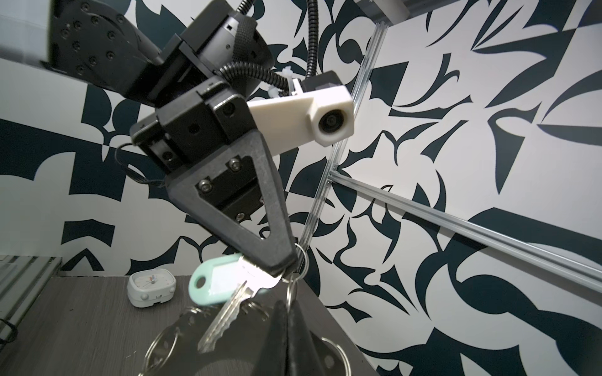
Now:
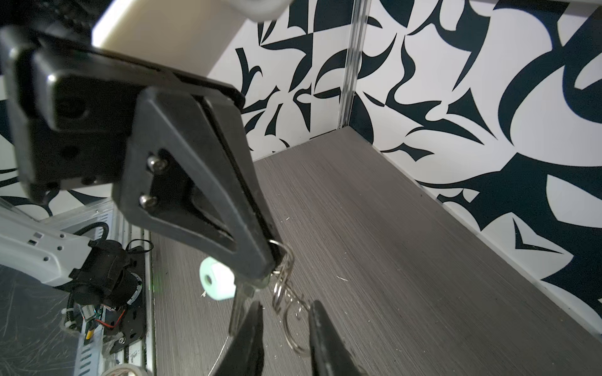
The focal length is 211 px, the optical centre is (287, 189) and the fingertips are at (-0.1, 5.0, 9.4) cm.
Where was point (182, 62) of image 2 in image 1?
[269, 141]
